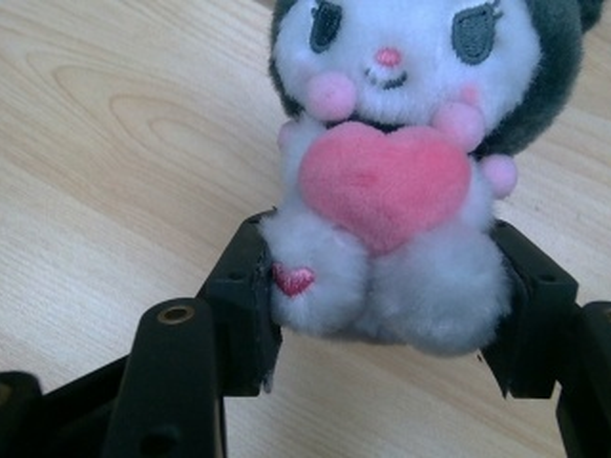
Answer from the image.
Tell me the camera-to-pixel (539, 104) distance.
3 in.
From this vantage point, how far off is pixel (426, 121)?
3 in.
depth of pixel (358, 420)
7 in.
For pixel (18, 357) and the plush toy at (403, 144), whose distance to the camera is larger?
Pixel (18, 357).
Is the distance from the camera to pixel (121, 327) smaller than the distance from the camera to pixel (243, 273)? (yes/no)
No.
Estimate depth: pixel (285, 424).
7 in.
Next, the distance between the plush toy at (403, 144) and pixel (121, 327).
6 in.
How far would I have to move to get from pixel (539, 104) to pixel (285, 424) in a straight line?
6 in.
